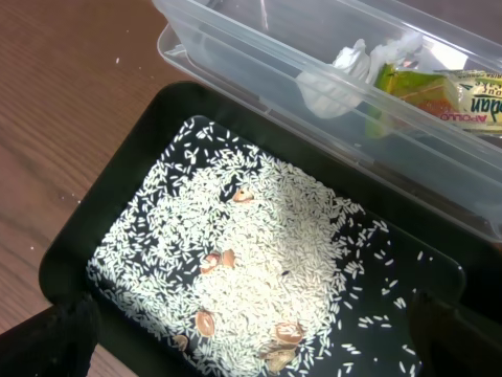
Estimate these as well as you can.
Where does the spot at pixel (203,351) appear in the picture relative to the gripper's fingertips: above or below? The spot at pixel (203,351) appears below the gripper's fingertips in the picture.
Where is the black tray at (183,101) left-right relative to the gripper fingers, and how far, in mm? 53 mm left or so.
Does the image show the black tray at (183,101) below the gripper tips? No.
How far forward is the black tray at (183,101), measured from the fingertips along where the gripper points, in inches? Still 8.1 in.
